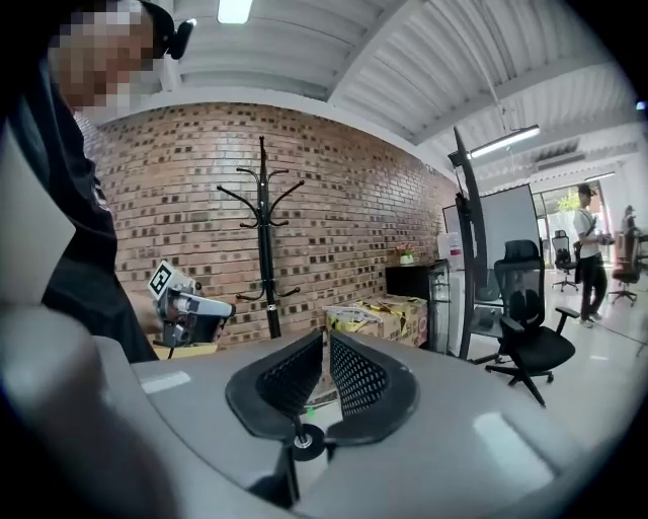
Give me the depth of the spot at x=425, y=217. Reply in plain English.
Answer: About 66.9 in.
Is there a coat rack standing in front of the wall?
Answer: Yes, there is.
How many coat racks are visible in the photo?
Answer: There is one coat rack.
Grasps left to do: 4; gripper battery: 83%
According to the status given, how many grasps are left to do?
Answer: There are 4 grasps left to do.
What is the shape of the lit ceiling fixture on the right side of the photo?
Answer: Long and narrow
